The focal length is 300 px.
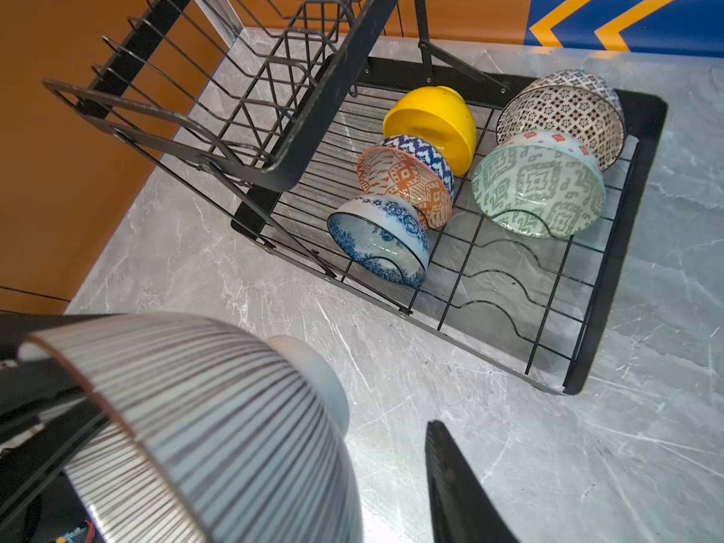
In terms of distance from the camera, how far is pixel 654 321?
0.284m

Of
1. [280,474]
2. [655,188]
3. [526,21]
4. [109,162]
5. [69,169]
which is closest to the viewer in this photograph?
[280,474]

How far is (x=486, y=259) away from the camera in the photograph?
0.344m

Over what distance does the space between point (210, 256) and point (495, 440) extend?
0.448m

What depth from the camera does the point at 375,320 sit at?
14.69 inches

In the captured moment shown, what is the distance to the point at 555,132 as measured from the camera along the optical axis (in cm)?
25.0

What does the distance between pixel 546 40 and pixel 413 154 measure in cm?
34.0

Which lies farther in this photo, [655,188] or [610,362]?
[655,188]

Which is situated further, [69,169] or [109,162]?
[109,162]

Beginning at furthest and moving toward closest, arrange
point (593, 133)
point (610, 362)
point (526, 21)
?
point (526, 21) > point (610, 362) > point (593, 133)

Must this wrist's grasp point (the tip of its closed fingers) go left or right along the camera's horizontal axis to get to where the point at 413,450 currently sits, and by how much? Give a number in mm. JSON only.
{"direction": "right", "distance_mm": 52}

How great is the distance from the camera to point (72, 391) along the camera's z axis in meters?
0.089

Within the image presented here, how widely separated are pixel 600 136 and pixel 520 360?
0.209 m

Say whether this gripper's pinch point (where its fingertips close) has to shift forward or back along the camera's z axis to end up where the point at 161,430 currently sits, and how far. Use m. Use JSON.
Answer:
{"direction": "back", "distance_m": 0.041}

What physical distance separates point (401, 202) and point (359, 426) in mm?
233

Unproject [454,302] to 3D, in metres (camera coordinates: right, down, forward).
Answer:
(0.106, 0.033, 0.342)

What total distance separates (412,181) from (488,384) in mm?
236

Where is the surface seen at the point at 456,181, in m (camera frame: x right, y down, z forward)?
(0.120, -0.108, 0.379)

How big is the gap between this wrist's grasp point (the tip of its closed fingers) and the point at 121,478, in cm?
10.2

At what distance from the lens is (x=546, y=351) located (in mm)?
299

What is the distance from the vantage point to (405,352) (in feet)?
1.152

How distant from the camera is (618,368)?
0.283 metres

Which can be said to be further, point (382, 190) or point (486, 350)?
point (382, 190)

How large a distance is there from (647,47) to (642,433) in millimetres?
444

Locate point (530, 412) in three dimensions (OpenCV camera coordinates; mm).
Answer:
(167, 130, 296)

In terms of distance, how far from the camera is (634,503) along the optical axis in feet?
0.836

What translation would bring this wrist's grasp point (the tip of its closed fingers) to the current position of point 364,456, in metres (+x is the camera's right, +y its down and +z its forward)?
(0.001, 0.138, 0.238)
